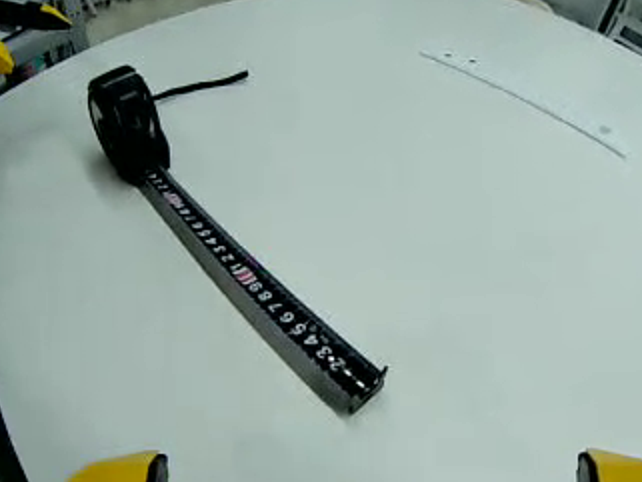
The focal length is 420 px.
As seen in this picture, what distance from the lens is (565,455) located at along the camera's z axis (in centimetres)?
18.0

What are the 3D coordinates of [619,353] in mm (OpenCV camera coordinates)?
(193, 73, 220)

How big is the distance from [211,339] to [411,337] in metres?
0.116

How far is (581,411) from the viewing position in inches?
7.72

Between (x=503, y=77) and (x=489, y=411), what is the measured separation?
0.455 m

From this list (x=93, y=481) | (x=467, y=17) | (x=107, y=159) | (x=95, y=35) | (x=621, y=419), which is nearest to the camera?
(x=93, y=481)

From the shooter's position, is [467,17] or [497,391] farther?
[467,17]

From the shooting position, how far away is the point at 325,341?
0.715ft

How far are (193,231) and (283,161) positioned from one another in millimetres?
108

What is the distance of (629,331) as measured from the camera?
9.10 inches

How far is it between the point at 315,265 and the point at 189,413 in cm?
12.2

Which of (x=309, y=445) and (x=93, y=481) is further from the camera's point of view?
(x=309, y=445)

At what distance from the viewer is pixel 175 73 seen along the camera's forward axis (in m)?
0.488

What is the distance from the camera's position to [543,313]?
245 mm

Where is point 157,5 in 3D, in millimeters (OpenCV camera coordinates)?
(-1595, -2197, 3319)

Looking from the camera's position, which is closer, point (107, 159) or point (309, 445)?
point (309, 445)

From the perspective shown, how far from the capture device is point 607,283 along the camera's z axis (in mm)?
260

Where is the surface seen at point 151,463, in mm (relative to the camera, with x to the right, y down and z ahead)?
(-39, 48, 80)

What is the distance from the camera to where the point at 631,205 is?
32.5cm

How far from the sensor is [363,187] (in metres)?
0.328

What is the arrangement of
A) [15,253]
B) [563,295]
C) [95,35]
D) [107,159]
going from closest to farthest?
[563,295] → [15,253] → [107,159] → [95,35]

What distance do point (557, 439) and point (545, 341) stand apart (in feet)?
0.213

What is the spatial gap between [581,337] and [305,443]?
184mm
